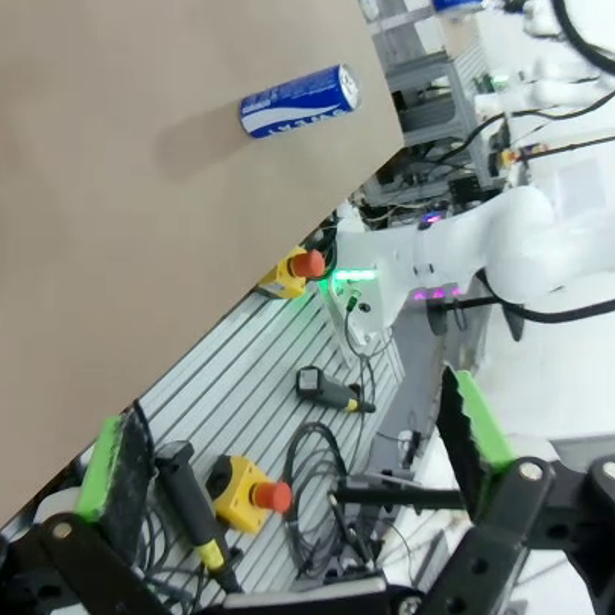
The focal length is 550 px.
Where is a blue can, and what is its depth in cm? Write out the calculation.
Position in the image: (324, 94)
Edges: (292, 81), (306, 123)
Span in pixels = √((306 − 292)² + (123 − 81)²) = 44 px
Physical span ≈ 4.8 cm
Depth = focal length × physical span ÷ span in pixels = 550 × 4.8 ÷ 44 = 60.0 cm
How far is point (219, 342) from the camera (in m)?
0.748
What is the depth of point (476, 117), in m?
2.409
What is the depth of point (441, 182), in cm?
294.6
